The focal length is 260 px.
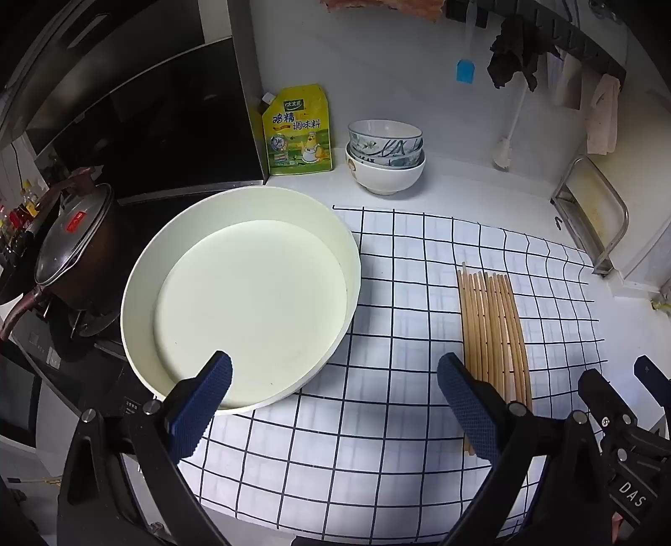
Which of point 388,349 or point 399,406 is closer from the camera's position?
point 399,406

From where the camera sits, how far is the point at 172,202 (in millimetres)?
464

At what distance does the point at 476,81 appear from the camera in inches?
11.73

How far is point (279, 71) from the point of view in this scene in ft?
1.106

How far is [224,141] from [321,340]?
38.2 cm

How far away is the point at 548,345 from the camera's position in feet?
0.875

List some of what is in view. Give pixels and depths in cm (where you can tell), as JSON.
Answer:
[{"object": "round cream tray", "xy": [139, 294], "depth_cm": 26.3}, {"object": "yellow seasoning pouch", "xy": [299, 128], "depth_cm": 41.7}, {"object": "dark lidded pot", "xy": [74, 248]}, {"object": "checked cloth", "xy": [378, 420], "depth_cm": 23.9}]

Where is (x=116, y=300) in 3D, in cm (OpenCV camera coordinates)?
(-33.0, 2.9, 28.3)

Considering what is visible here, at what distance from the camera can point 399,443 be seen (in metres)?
0.224

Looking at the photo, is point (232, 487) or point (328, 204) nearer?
point (232, 487)

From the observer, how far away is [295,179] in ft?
1.540

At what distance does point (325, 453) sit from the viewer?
22.1 centimetres

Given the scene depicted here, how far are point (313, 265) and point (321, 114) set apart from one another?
29.3cm

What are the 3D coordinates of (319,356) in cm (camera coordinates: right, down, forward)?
(-1.6, 7.7, 25.8)

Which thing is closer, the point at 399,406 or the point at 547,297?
the point at 399,406

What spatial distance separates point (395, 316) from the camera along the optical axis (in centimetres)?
30.6

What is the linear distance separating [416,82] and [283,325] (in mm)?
444

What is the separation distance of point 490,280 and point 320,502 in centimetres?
35.7
